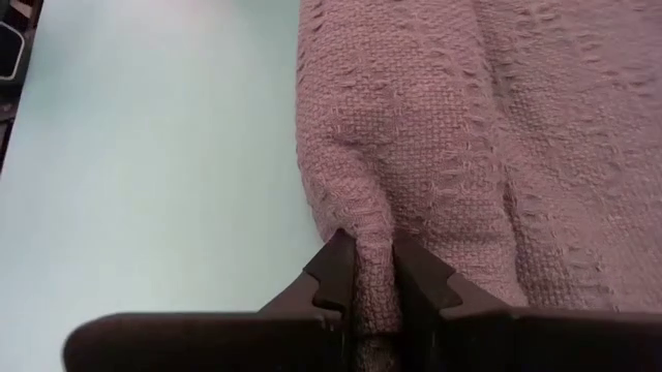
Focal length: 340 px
Which of point (59, 155) or point (448, 137) is the shorter distance from the camera?
point (448, 137)
which is deeper point (218, 52) or point (621, 157)
point (218, 52)
In the actual world, point (59, 155) is how far from point (636, 220)? Round it. Say it as you would aloud.
thirty centimetres
Depth order question: does point (619, 282) come after point (238, 286) going away from the camera? True or false?
false
